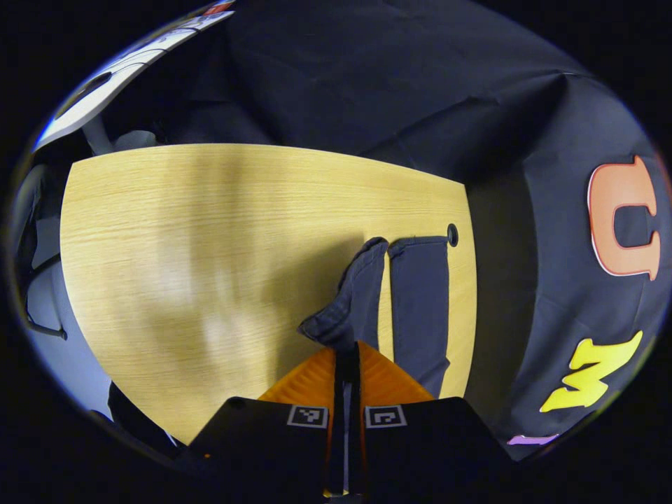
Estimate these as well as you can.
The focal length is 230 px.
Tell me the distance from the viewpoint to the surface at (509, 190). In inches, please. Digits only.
15.8
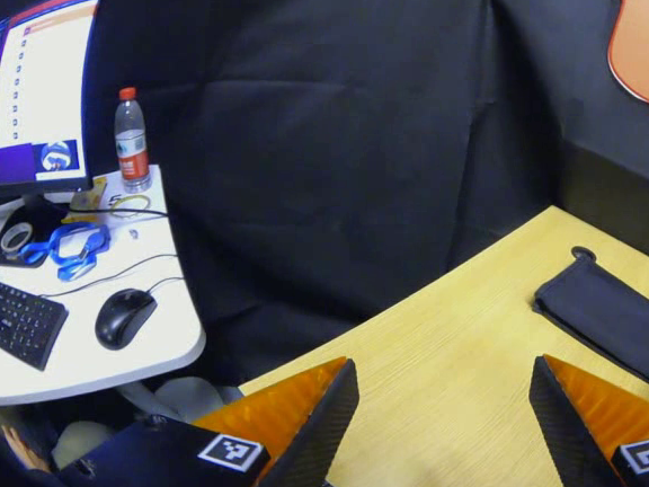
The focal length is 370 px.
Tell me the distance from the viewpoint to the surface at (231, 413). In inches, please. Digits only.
4.4
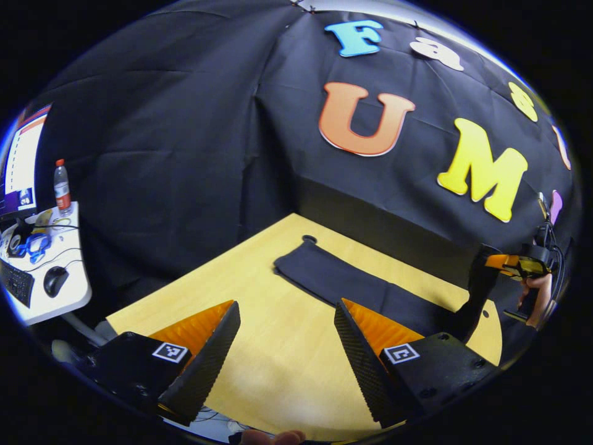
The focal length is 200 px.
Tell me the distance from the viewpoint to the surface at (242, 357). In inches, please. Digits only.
9.5
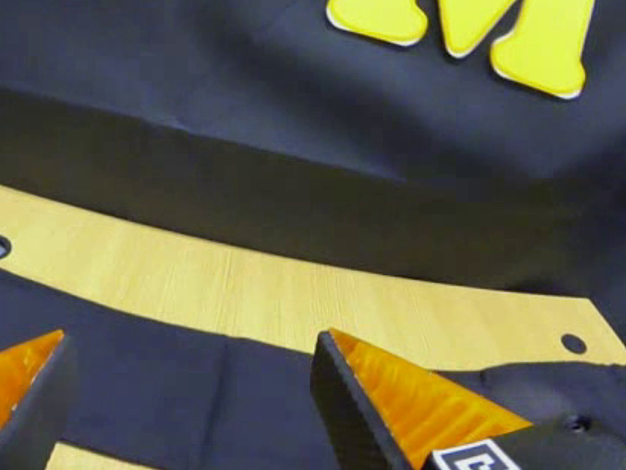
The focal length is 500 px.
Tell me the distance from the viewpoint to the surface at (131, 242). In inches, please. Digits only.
23.0
